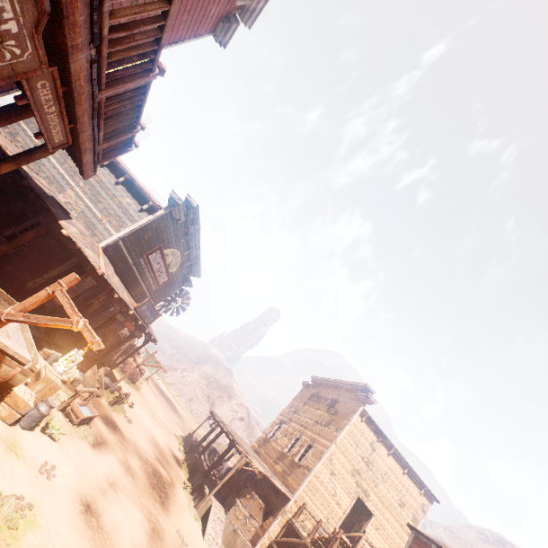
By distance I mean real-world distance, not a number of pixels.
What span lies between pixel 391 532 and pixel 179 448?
16013 mm

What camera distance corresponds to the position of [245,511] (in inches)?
633

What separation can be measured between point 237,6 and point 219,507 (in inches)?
902

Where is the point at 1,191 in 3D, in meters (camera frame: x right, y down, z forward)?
(-11.09, -3.34, 11.51)

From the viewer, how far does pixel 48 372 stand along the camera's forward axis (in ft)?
26.5

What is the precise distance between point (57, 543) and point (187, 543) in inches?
301

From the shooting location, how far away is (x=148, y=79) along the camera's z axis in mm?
3841

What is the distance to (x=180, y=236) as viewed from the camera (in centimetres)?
1561

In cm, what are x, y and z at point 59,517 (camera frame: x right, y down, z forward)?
(-477, 540, 636)

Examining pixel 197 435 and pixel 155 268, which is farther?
pixel 197 435

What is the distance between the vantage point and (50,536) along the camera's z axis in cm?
578

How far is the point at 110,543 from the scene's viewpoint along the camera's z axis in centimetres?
731

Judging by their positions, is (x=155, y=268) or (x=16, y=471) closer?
(x=16, y=471)

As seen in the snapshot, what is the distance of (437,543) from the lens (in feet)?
38.9

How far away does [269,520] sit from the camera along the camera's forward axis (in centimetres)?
1672

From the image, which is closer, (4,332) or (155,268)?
(4,332)

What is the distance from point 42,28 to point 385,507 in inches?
996

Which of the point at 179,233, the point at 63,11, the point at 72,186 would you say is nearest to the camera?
the point at 63,11

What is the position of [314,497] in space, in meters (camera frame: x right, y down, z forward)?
(2.44, 13.44, 17.44)

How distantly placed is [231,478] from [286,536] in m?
4.97

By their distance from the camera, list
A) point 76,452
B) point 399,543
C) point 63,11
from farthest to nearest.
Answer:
1. point 399,543
2. point 76,452
3. point 63,11

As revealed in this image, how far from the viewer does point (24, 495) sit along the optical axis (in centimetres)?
590

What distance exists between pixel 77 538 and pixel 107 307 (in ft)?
37.4
